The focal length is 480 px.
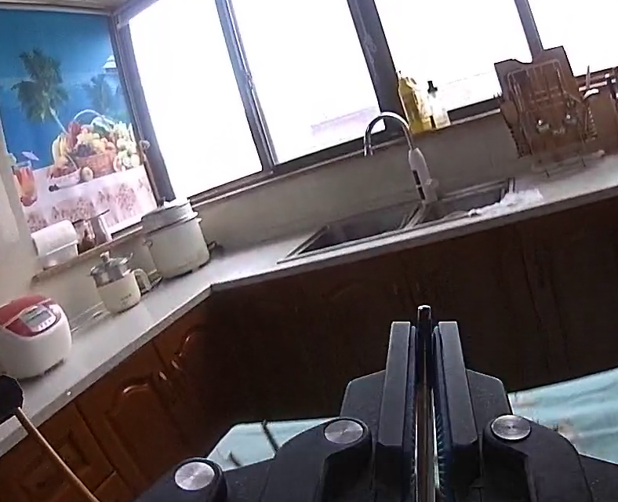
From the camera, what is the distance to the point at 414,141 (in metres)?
1.827

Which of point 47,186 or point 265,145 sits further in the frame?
point 265,145

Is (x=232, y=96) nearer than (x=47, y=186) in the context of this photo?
No

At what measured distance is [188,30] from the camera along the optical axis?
2247 mm

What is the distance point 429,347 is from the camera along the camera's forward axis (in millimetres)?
110

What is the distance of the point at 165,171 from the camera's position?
2521 mm

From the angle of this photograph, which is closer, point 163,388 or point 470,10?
point 163,388

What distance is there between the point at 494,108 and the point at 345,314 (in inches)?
40.55

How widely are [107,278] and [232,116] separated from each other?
3.340ft

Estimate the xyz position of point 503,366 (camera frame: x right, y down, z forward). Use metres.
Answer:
(0.600, 0.377, 1.412)

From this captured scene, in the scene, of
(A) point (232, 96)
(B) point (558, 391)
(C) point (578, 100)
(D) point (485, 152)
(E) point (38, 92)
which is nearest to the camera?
(B) point (558, 391)

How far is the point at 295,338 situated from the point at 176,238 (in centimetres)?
75.2

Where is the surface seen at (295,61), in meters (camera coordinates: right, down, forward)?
(-0.087, -0.857, 2.105)

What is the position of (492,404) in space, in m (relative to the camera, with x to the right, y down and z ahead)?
(0.033, 0.030, 0.084)

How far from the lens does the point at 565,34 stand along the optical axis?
1.617 meters

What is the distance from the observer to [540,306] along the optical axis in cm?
130.3

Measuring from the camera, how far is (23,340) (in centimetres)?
121.4

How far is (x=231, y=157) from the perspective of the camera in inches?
93.29

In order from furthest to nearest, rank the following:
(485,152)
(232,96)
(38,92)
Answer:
(232,96) → (38,92) → (485,152)

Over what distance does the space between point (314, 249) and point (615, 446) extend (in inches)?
55.28

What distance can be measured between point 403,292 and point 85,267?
128.3 cm

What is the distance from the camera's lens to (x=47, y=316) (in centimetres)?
132.2

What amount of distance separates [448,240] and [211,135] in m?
1.479
